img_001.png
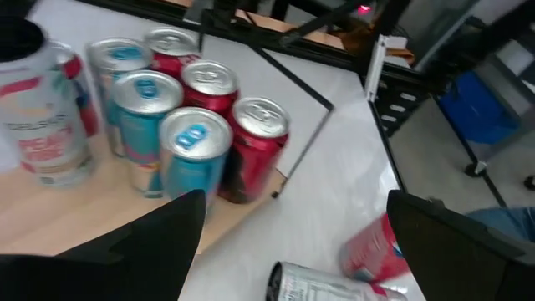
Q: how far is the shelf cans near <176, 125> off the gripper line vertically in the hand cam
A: Up by 0.6 cm
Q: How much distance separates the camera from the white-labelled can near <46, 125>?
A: 21.7 cm
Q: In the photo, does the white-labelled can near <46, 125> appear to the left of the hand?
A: Yes
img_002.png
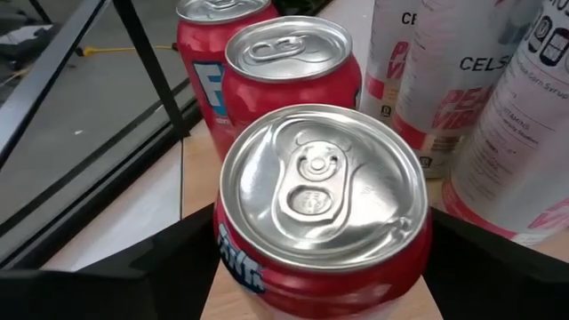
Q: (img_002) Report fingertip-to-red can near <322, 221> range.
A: 4.0 cm
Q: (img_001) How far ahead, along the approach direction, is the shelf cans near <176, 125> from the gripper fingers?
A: 10.1 cm
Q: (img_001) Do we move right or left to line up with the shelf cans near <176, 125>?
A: Left
